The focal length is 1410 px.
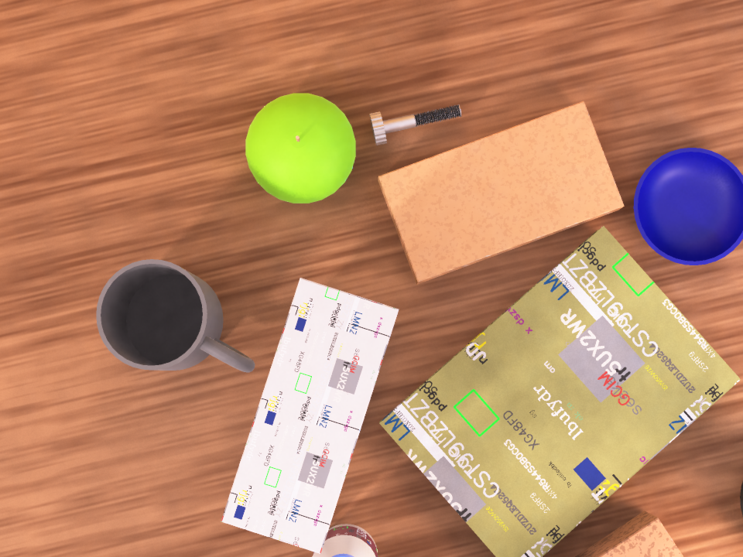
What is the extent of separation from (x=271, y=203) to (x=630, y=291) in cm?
27.1

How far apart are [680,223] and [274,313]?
12.10 inches

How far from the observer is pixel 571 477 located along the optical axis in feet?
3.309

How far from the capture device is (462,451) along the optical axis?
3.313 feet

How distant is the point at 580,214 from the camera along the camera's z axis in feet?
3.346

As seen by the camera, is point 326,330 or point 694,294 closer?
point 326,330

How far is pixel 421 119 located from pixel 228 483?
0.990 feet

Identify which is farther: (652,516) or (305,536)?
(652,516)

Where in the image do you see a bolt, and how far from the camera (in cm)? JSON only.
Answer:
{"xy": [409, 121], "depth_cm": 103.5}

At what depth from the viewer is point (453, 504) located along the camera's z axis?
1007 mm

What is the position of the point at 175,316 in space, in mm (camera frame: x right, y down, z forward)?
(-144, 28, 1038)

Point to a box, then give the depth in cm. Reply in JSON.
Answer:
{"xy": [309, 415], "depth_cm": 84.0}

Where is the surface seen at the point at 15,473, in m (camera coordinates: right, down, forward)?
(-0.261, 0.143, 1.035)

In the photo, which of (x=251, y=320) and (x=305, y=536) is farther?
(x=251, y=320)

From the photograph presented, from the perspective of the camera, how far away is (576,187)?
3.350 feet

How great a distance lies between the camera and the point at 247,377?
1.039 metres

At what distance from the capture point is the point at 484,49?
105.6 centimetres

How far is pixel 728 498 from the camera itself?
1.033 m

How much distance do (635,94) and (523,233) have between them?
141 mm
